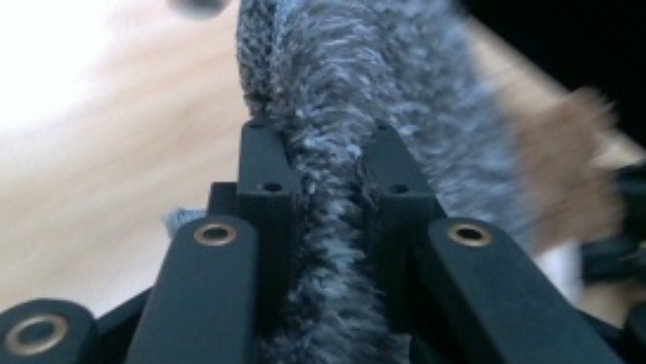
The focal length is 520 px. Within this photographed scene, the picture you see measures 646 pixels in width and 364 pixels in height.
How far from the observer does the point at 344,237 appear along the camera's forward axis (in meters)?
0.093

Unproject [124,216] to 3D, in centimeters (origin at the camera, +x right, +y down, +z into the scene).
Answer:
(-11.7, 2.0, 29.4)

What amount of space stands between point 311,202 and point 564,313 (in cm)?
4.6

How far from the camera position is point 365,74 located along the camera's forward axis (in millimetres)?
115

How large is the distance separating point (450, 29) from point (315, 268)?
0.082 m

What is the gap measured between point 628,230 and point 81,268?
339mm

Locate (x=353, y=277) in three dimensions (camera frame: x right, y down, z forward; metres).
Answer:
(0.005, 0.017, 0.090)

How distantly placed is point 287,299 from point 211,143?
0.272m

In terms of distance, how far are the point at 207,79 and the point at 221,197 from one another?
0.308 meters

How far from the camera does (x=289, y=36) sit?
0.111 meters

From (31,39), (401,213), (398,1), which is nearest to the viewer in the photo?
(401,213)

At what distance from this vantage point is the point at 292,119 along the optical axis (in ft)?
0.340

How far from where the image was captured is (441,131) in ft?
0.417

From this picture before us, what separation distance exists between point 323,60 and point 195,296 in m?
0.064

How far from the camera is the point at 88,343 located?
2.34 inches

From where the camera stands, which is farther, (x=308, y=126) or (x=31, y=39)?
(x=31, y=39)

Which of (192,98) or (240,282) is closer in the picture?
(240,282)

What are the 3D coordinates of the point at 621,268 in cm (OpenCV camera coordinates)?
(18.9, 5.5, 34.5)

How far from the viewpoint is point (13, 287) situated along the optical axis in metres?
0.251

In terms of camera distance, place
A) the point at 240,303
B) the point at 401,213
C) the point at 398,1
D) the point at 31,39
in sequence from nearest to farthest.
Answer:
1. the point at 240,303
2. the point at 401,213
3. the point at 398,1
4. the point at 31,39

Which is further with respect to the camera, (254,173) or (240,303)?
(254,173)

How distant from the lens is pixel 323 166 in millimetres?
98

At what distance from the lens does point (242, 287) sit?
0.066m
